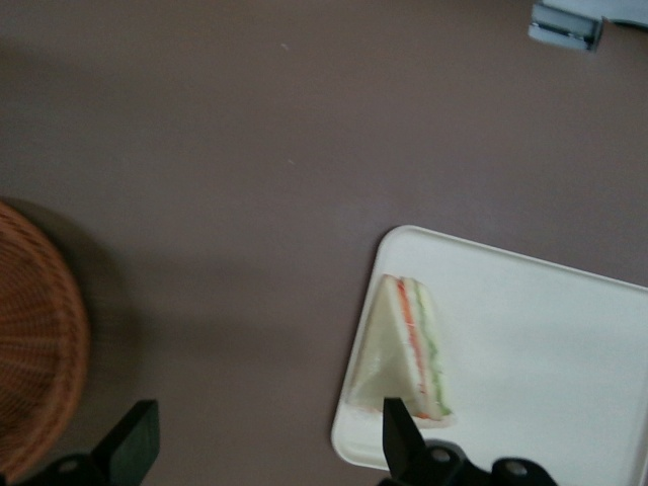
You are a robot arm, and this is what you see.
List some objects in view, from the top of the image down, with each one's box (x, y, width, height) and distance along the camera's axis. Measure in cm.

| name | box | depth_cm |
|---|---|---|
| brown wicker basket | [0, 202, 89, 279] | 37.4 |
| white tray | [332, 226, 316, 260] | 44.4 |

